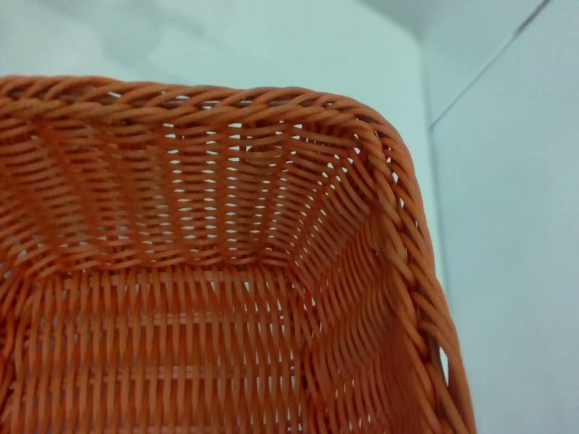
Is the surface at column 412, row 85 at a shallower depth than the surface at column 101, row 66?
No
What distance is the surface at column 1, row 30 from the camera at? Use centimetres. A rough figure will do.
39
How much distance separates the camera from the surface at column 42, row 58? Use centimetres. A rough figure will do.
39
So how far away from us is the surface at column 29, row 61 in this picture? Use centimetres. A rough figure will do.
38
